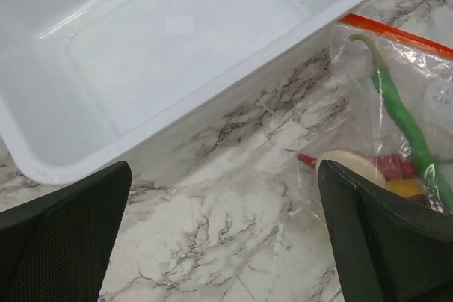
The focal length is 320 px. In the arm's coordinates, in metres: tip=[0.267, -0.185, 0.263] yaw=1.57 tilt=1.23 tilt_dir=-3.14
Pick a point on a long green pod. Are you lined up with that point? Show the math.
Long green pod: pixel (424, 164)
Where the gripper would land if lowered straight down: (231, 215)
Offset right in the picture ≈ 0.189 m
Offset up in the picture ≈ 0.039 m
Picture right, in the arm's axes = (cos(yaw), sin(yaw)) = (cos(1.57), sin(1.57)) = (0.001, 1.000)
Picture up, in the arm's axes = (-sin(yaw), cos(yaw)) = (-1.000, 0.001)
Move = offset right × picture right + offset up × picture up = 0.189 × (0.001, 1.000) + 0.039 × (-1.000, 0.001) = (-0.039, 0.189) m
New position = tip + move = (0.267, -0.185) + (-0.039, 0.189) = (0.228, 0.004) m
Length of the move = √((-0.039)² + 0.189²) = 0.193 m
Lined up (within 0.02 m)? 0.193 ≥ 0.02, so no
